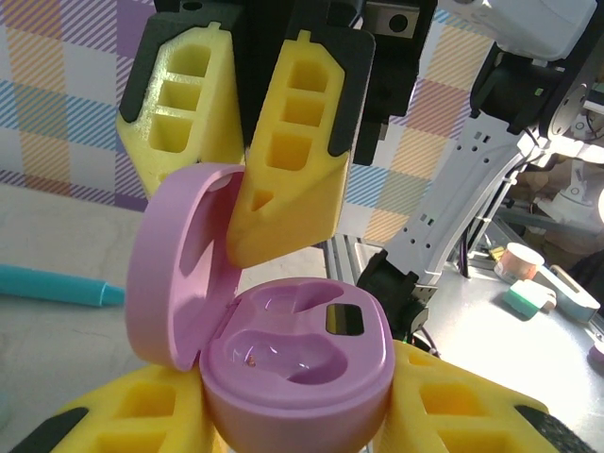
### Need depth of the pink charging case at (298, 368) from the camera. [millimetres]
69 millimetres

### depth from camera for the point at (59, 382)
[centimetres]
37.9 centimetres

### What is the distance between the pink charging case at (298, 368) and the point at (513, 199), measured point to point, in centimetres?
139.7 centimetres

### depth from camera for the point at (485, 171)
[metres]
0.388 metres

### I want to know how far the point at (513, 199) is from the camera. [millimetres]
1249 millimetres

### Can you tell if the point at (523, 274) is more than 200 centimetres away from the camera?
no

